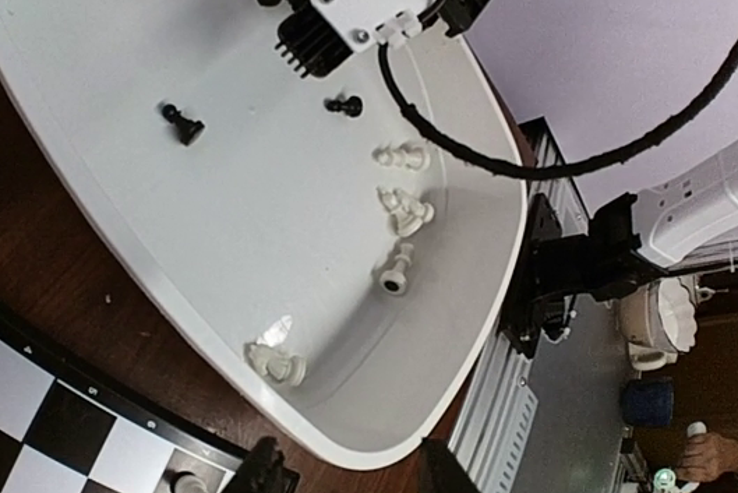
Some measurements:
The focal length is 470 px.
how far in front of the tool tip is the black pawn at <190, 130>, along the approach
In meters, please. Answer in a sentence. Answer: The forward distance from the fingertips along the gripper's pointing direction to the black pawn at <190, 130> is 0.17 meters.
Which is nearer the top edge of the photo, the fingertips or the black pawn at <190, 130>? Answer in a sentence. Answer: The black pawn at <190, 130> is nearer the top of the photo than the fingertips.
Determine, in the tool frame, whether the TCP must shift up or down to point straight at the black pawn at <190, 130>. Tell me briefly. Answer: It's up in the gripper's frame.
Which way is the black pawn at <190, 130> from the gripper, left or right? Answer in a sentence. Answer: To reach the black pawn at <190, 130>, the hand has to go left.
